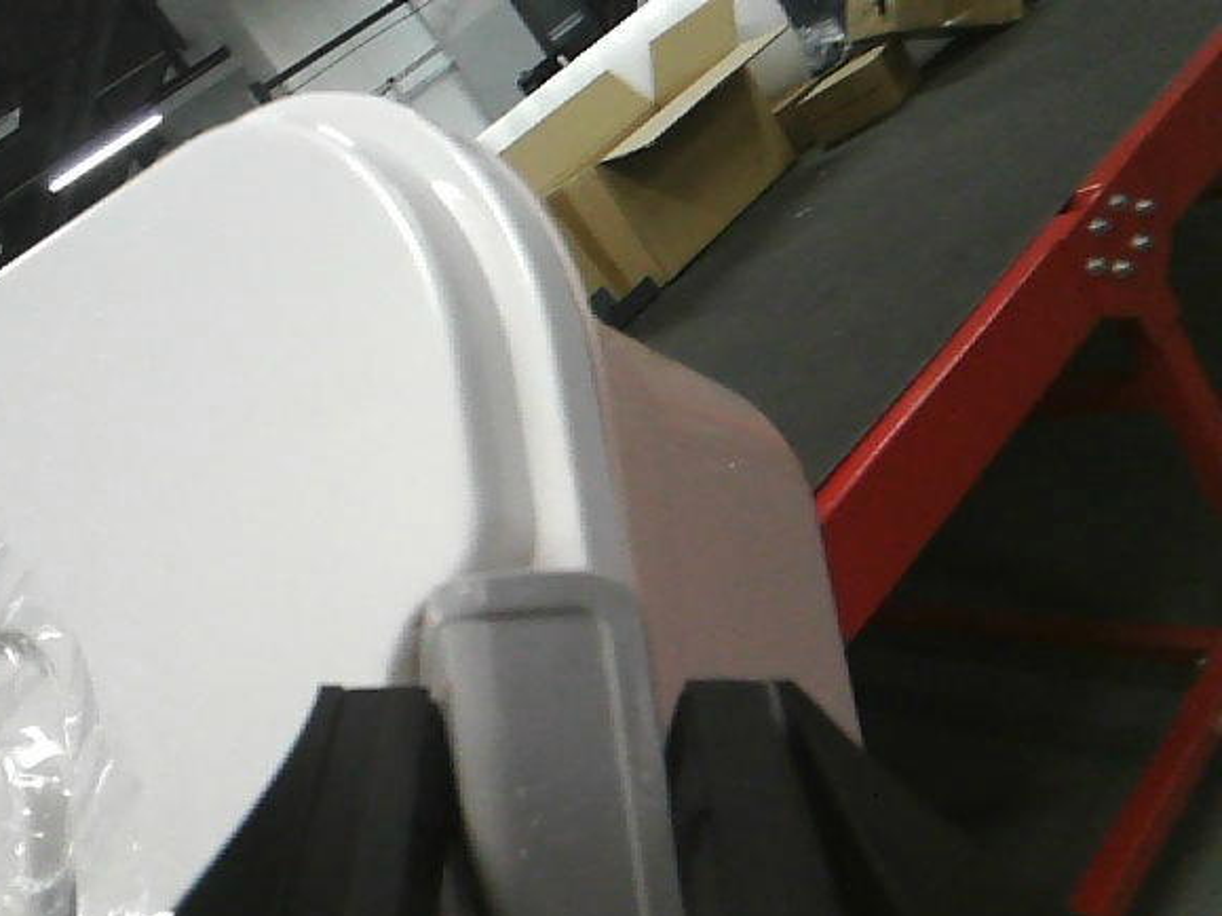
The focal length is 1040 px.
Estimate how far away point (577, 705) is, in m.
0.099
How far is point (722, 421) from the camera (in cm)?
17.8
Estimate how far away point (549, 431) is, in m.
0.122
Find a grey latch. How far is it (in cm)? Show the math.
Location: (535, 665)
Endpoints: (462, 811), (664, 780)
Apparent span = sqrt((664 - 462)^2 + (811 - 780)^2) = 204 px
Real span: about 1.9 cm
Depth = focal length * real span / apparent span = 1040 * 1.9 / 204 = 9.7 cm
